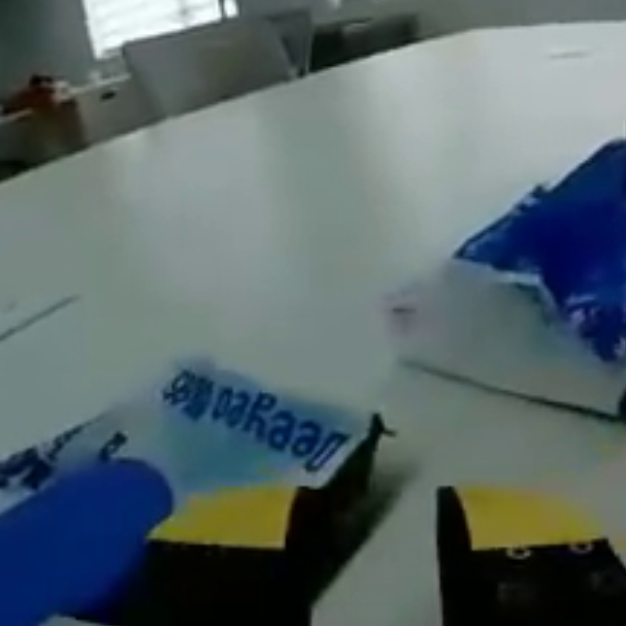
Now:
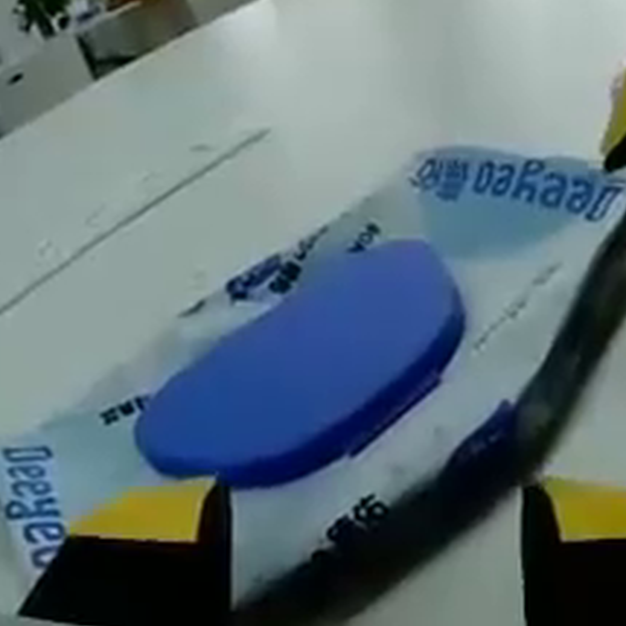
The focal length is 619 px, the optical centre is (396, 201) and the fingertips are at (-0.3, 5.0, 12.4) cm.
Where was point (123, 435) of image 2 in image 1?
out of view
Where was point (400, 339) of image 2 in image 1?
[102, 565]
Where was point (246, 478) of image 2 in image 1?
out of view
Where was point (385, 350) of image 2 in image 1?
[93, 573]
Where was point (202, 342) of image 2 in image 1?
out of view
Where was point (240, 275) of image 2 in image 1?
[0, 462]
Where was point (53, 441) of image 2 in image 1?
out of view
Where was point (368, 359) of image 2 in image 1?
[77, 578]
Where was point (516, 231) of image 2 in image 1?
[241, 467]
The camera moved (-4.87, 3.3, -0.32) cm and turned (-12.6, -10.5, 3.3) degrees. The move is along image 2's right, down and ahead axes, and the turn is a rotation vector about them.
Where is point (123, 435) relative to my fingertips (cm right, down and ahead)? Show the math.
Match in image 1: out of view, so can't triangulate
Depth: about 16.3 cm
Right of the camera: about -8.2 cm
Down from the camera: about 7.0 cm
From the fingertips = (right, down, depth) - fingertips = (-8.2, 7.0, 16.3) - (-0.3, 5.0, 12.4) = (-7.9, 2.0, 3.9) cm
Would the fingertips close on that exact spot? no
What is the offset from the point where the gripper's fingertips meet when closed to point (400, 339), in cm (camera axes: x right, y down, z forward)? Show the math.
Match in image 1: (102, 565)
Lens distortion: too large to triangulate
Depth: about 16.5 cm
Right of the camera = (x - centre x) * depth / focal length = (400 - 396) * 16.5 / 619 = 0.1 cm
Down from the camera = (y - centre y) * depth / focal length = (339 - 201) * 16.5 / 619 = 3.7 cm
From the fingertips = (right, down, depth) - fingertips = (0.1, 3.7, 16.5) - (-0.3, 5.0, 12.4) = (0.4, -1.3, 4.1) cm
Would the fingertips close on that exact spot? no
